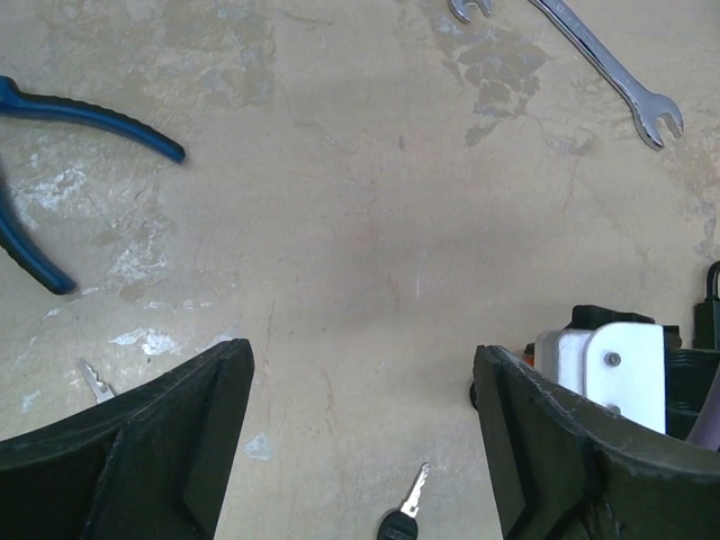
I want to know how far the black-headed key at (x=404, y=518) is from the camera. Close to 0.325 m.
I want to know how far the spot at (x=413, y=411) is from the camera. Close to 0.339 m.
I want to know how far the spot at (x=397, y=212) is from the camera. Close to 0.353 m.
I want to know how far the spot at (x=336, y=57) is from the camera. Close to 0.355 m.
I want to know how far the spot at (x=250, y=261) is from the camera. Close to 0.325 m.
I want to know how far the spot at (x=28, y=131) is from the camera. Close to 0.303 m.
